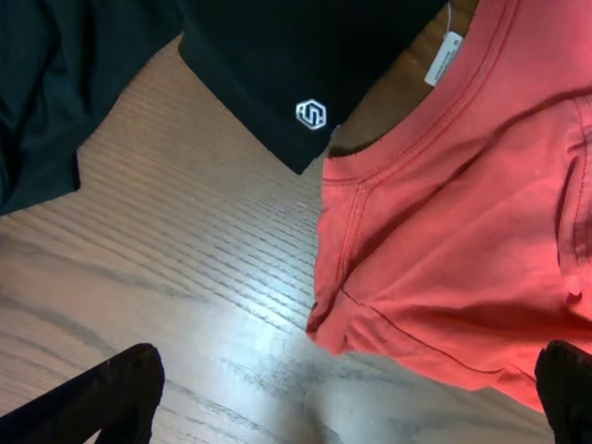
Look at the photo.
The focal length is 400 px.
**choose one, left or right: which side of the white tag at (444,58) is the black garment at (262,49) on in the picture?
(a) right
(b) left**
(b)

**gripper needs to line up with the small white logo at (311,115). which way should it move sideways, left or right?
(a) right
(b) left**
(b)

